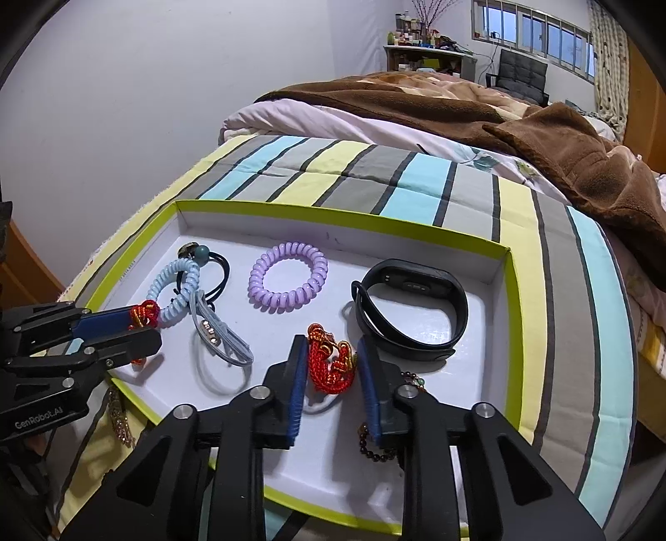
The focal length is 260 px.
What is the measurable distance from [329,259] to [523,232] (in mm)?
174

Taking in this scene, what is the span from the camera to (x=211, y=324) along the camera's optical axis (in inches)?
5.44

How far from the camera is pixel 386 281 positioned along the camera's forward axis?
14.8cm

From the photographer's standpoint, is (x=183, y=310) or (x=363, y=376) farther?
(x=183, y=310)

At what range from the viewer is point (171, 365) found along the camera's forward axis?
13.3 cm

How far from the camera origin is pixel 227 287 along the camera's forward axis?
16.8 cm

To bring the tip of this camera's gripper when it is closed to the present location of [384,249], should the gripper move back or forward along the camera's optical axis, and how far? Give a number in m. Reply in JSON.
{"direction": "forward", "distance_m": 0.032}

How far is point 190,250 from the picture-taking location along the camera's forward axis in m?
0.177

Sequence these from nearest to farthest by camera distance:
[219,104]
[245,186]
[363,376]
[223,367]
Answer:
1. [363,376]
2. [223,367]
3. [245,186]
4. [219,104]

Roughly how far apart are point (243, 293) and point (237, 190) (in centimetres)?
14.8

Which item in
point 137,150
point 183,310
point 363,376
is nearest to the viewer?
point 363,376

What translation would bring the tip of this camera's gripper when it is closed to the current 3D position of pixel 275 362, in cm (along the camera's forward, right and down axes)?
(0.3, -3.1, 0.8)

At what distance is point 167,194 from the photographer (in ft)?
0.928

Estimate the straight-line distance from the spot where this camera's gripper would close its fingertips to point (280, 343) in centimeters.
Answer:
3.1

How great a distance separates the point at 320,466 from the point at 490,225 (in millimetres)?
213

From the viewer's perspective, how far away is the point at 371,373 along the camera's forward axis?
0.089 metres

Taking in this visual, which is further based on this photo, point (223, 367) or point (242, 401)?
point (223, 367)

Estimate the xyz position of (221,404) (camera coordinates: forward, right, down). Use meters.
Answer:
(0.118, -0.059, 0.067)

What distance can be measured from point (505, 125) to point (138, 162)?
1336 millimetres

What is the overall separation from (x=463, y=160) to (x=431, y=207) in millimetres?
231

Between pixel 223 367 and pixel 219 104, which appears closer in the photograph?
pixel 223 367

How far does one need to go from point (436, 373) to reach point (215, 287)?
152mm

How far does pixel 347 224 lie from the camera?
16.0cm

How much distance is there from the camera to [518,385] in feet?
0.266

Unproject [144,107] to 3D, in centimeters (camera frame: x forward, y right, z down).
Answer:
(69.1, -81.2, -75.0)

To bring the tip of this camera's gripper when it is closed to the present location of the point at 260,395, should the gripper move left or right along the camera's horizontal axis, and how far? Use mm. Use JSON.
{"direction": "left", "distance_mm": 24}

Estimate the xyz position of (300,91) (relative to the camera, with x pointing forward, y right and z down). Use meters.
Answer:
(0.541, -0.082, -0.498)
